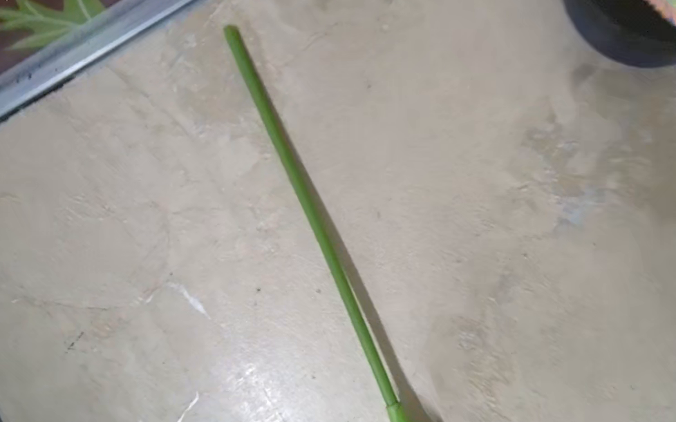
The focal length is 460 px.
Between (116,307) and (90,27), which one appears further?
(90,27)

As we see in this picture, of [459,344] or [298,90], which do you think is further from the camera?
[298,90]

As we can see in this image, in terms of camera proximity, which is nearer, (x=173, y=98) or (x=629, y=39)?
(x=629, y=39)

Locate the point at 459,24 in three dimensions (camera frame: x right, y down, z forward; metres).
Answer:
(0.053, -0.073, 0.205)

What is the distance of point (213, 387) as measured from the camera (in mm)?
200

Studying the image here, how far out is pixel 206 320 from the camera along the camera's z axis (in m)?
0.206

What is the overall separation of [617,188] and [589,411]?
0.088 meters

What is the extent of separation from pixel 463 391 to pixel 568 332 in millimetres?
49

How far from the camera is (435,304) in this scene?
0.187 m

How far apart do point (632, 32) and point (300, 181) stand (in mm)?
142

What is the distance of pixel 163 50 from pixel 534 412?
0.214 metres

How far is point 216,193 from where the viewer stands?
0.702 ft

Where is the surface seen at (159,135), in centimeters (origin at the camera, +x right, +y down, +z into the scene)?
(-7.3, -2.8, 22.3)

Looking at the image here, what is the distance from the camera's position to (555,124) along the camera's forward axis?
0.621 feet

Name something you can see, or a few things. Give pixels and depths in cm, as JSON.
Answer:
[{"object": "lone orange tulip", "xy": [311, 219], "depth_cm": 19.8}]

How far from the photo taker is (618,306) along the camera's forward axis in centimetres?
17.1

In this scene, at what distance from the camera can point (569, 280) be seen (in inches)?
6.97

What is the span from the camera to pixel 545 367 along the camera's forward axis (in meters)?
0.173
